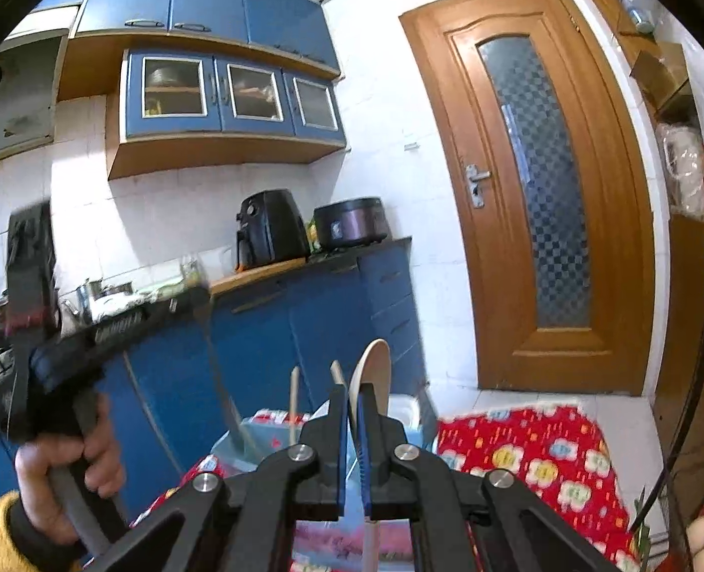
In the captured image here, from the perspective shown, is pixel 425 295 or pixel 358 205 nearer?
pixel 358 205

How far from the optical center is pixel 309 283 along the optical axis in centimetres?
95.2

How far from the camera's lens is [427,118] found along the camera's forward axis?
1.223m

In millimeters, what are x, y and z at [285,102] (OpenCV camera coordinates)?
(-286, -822, 1165)

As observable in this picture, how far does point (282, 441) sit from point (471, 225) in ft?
3.917

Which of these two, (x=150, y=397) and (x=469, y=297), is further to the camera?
(x=469, y=297)

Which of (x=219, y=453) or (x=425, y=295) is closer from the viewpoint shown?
(x=219, y=453)

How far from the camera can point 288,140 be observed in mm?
1200

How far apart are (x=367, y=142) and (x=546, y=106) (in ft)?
2.887

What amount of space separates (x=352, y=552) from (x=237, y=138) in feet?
4.011

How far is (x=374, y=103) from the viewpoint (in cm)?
134.6

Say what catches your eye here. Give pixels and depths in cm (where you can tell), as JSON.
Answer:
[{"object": "wooden spoon", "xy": [372, 368], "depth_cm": 13.2}, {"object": "red flowered tablecloth", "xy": [538, 458], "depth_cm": 27.0}, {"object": "fork", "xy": [215, 375]}, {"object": "holder", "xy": [248, 438], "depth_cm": 26.7}]

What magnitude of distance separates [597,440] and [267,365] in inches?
30.41

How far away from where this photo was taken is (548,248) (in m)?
1.056

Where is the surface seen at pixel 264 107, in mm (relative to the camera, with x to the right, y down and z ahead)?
(-351, -742, 1077)

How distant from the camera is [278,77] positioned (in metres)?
1.135

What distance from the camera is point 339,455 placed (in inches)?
2.95

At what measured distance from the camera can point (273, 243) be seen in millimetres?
1049
